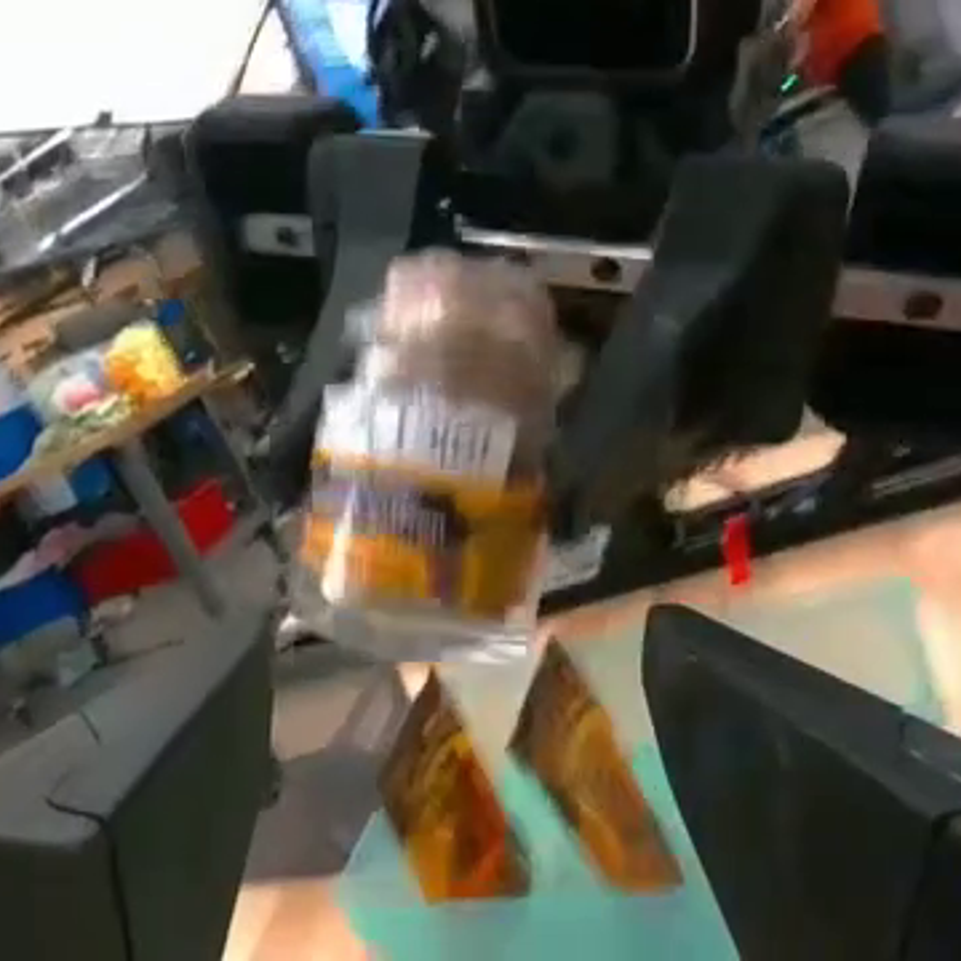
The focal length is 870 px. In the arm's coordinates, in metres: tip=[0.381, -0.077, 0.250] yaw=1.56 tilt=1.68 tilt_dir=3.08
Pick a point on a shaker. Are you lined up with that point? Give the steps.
Shaker: pixel (431, 481)
Where the gripper would land if lowered straight down: below the image
Offset right in the image: about 0.003 m
Offset up in the image: about 0.021 m
Image right, in the arm's axes = (cos(yaw), sin(yaw)) = (cos(1.56), sin(1.56)) = (0.011, 1.000)
Image up, in the arm's axes = (-sin(yaw), cos(yaw)) = (-1.000, 0.011)
Move = offset right * image right + offset up * image up = 0.003 * (0.011, 1.000) + 0.021 * (-1.000, 0.011) = (-0.021, 0.003) m
Target = tip + move = (0.381, -0.077) + (-0.021, 0.003) = (0.360, -0.074) m
Distance to move = sqrt((-0.021)^2 + 0.003^2) = 0.021 m
Lined up (within 0.02 m)? 0.021 >= 0.02, so no
